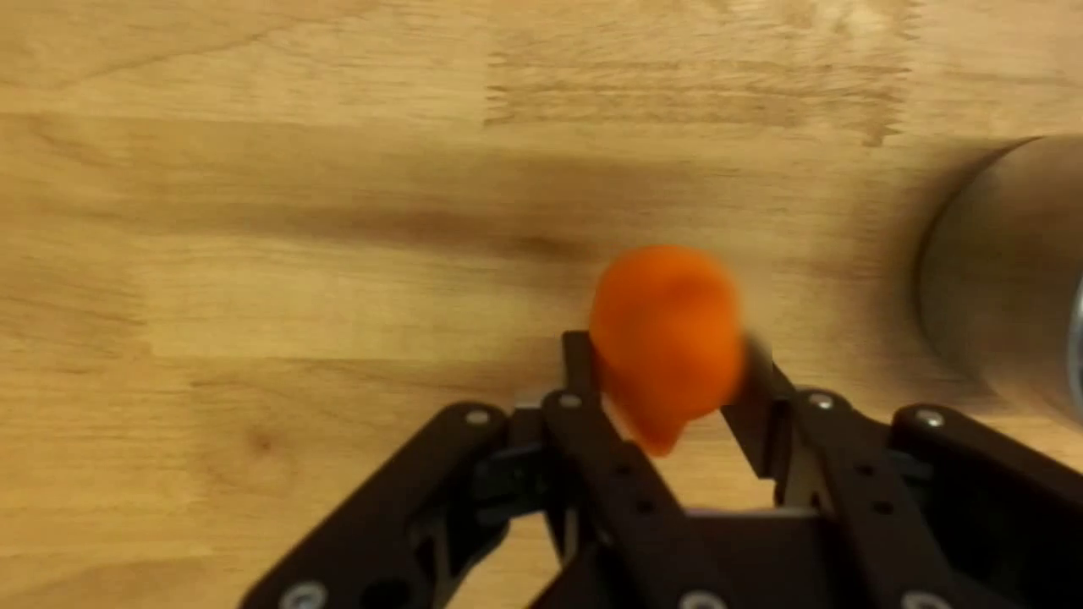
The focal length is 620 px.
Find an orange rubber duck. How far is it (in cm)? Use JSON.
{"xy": [667, 339], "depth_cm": 15.2}
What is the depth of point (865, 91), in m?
0.199
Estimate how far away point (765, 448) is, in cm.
13.7
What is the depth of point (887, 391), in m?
0.225
